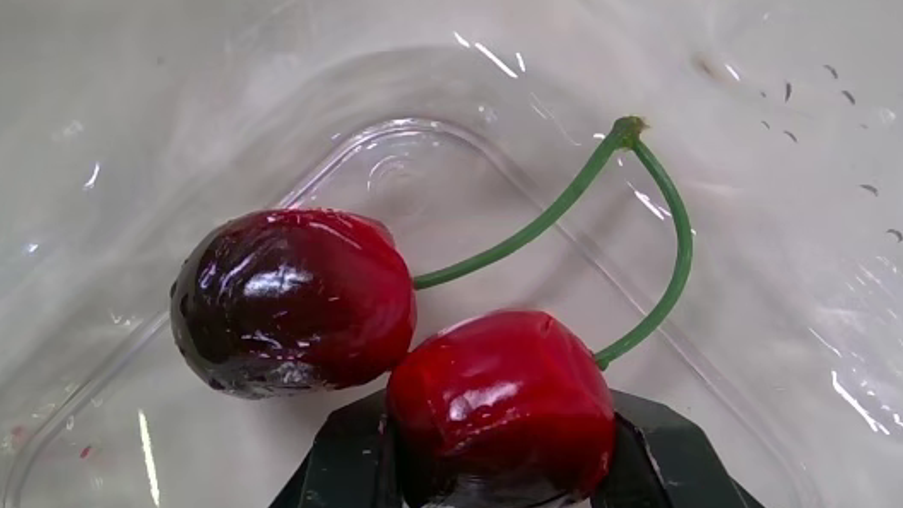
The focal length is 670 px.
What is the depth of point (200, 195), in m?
0.11
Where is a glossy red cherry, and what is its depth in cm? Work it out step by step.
Position in the image: (291, 300)
Opposite edges: (172, 315), (413, 285)
Size in the image = √((413 - 172)² + (315 - 285)²) = 243 px
True size ≈ 3.2 cm
Depth = focal length × true size / size in the image = 670 × 3.2 / 243 = 8.8 cm
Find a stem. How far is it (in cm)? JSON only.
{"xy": [626, 130], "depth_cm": 10.8}
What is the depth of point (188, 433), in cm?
10.7
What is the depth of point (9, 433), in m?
0.10
